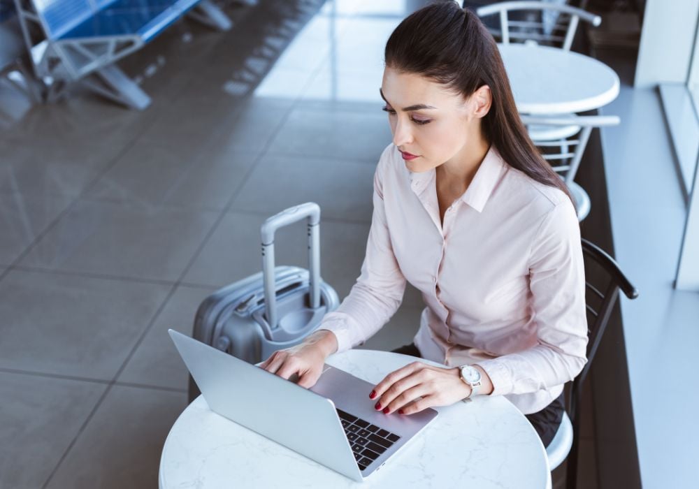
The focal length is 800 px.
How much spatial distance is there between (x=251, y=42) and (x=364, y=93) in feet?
4.36

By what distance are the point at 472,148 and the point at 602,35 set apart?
3.53 m

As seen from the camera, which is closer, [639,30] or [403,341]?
[403,341]

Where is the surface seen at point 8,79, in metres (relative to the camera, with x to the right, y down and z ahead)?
(-2.12, -1.03, 4.96)

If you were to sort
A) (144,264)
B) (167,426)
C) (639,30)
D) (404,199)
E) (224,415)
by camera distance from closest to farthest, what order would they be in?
(224,415) → (404,199) → (167,426) → (144,264) → (639,30)

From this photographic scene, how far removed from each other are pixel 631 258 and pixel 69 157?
2901mm

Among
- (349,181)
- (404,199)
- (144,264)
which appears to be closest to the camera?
(404,199)

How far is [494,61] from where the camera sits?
4.68 ft

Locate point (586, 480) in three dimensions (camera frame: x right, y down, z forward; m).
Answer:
(0.68, 0.67, 2.27)

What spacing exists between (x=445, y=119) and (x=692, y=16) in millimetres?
2911

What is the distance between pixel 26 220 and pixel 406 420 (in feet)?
9.03

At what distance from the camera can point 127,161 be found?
13.6ft

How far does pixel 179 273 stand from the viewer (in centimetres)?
324

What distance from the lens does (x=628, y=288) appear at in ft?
5.33

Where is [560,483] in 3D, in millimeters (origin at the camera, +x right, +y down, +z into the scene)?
(603, 681, 2271)

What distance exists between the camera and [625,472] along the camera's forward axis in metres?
1.91

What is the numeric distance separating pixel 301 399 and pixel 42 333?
2038 mm

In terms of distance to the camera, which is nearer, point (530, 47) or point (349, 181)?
point (530, 47)

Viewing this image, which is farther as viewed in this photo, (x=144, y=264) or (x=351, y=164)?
(x=351, y=164)

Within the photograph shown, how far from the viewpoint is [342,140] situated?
14.4 ft

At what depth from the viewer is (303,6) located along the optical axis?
6.72 metres

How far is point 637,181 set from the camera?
310 cm

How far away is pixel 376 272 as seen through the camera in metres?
1.74
